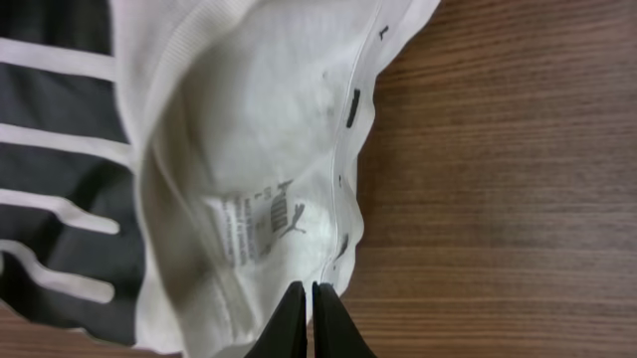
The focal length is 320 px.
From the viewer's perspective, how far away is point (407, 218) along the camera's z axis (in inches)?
6.47

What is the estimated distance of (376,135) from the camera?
151mm

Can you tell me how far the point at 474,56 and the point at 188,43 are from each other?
0.360 ft

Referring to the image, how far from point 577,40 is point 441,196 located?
0.266 feet

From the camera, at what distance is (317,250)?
0.445 ft

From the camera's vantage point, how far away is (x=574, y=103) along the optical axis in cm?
13.2

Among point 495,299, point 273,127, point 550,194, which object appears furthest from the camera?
point 495,299

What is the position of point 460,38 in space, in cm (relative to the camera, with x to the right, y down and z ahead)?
(5.9, -5.7, 13.0)

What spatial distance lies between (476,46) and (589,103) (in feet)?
0.172

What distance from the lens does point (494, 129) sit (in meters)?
0.141

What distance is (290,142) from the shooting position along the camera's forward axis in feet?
0.405

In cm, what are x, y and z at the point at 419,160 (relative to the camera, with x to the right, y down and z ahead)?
(4.9, -0.8, 15.2)

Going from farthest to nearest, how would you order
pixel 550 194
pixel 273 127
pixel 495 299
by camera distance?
1. pixel 495 299
2. pixel 550 194
3. pixel 273 127

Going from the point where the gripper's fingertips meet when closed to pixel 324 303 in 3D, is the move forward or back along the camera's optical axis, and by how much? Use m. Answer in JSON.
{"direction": "back", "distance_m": 0.020}

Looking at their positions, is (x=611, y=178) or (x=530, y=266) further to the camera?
(x=530, y=266)

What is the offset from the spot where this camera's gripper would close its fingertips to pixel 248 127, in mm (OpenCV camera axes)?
(-25, -54, 26)

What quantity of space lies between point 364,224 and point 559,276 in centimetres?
10.1

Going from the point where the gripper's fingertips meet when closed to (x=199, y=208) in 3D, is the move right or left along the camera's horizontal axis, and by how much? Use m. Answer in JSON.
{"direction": "left", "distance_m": 0.046}

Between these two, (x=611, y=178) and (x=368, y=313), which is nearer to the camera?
(x=611, y=178)

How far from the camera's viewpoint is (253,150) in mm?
124

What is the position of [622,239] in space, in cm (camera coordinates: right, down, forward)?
(14.3, 2.8, 14.9)

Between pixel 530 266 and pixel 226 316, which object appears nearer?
pixel 226 316

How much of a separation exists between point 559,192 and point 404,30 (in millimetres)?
103

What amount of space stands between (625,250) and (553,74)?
9.3 centimetres

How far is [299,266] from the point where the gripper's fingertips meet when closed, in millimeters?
42

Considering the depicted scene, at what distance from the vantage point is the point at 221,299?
0.446 feet

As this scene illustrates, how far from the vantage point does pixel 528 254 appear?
0.160m
